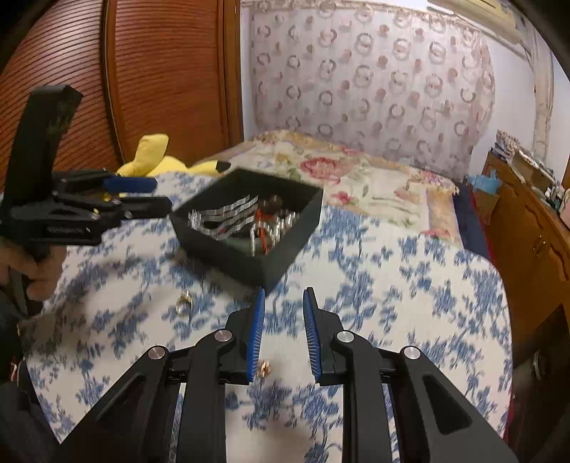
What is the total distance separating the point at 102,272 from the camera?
22.4 cm

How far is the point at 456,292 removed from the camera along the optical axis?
0.644 feet

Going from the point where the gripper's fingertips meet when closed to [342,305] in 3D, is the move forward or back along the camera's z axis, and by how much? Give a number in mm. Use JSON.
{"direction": "forward", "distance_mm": 71}

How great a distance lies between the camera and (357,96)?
5.076ft

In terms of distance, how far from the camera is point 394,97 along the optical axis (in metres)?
1.397

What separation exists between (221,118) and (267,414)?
1412mm

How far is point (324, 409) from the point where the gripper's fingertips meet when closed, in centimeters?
9.7

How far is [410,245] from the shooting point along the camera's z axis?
0.831 feet

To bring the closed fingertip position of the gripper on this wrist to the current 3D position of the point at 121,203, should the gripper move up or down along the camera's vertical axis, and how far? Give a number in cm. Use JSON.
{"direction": "up", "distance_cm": 6.2}

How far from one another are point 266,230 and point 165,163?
1.995 ft

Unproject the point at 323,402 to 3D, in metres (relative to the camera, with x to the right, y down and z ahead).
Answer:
(0.031, 0.125, 0.134)

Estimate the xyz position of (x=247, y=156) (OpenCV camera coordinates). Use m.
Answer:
(-0.191, -0.436, 1.080)

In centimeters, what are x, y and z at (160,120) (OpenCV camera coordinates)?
(-57.2, -55.4, 78.9)

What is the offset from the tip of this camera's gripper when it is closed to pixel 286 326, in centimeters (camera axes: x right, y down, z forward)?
(0.1, 4.0, 5.6)

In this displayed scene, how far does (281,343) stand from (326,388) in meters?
0.055

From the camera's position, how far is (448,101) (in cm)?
115.7

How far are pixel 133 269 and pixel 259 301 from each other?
22.1 cm

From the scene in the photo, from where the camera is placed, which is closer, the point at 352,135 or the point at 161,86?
the point at 161,86

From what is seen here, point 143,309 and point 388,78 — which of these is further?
point 388,78

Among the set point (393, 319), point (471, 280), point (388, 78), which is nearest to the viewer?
point (393, 319)

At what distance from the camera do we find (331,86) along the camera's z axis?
5.180 ft

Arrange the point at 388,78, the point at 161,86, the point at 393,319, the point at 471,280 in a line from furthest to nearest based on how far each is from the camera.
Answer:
the point at 388,78
the point at 161,86
the point at 471,280
the point at 393,319

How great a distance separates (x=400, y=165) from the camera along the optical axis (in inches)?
44.95

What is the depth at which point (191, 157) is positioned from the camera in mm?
1076

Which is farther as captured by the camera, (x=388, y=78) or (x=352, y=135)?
(x=352, y=135)

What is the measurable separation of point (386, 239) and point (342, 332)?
0.217m

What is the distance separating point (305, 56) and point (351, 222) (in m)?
2.018
